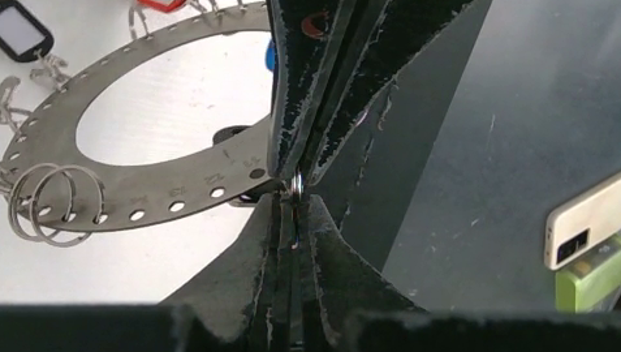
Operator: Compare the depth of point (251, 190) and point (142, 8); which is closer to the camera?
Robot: In this photo, of point (251, 190) and point (142, 8), the one closer to the camera is point (251, 190).
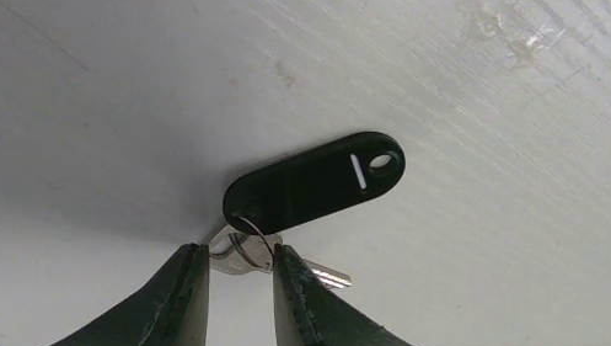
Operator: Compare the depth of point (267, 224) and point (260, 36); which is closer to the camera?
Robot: In this photo, of point (267, 224) and point (260, 36), the one closer to the camera is point (260, 36).
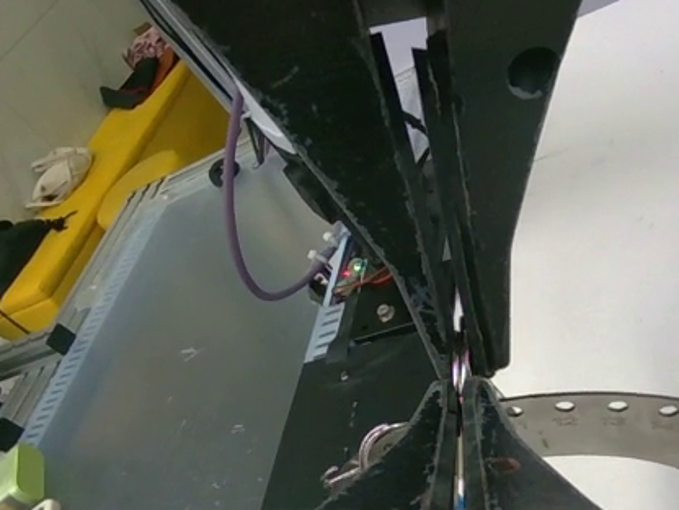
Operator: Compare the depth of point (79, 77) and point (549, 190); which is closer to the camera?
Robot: In this photo, of point (79, 77) and point (549, 190), the one closer to the camera is point (549, 190).
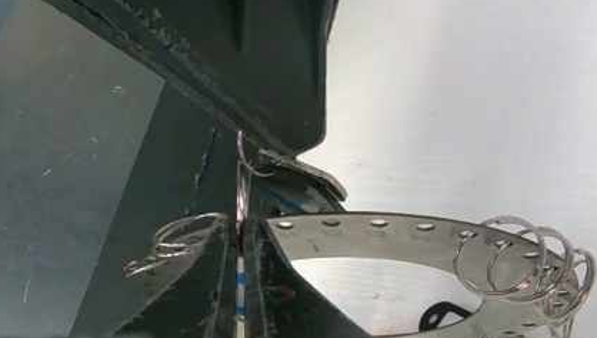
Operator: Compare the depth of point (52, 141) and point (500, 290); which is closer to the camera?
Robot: In this photo, of point (52, 141) and point (500, 290), the one closer to the camera is point (500, 290).
